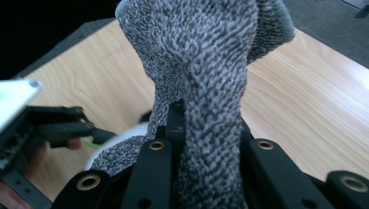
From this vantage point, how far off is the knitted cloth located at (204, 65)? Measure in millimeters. 71 millimeters, roughly.
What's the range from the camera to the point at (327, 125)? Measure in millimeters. 250 millimeters.
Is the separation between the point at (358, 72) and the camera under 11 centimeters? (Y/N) N.
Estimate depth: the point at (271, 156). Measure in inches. It's 2.7 inches away.
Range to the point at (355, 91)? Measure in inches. 10.5 inches from the camera.
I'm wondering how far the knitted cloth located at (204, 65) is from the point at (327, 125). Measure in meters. My estimate is 0.259 meters.
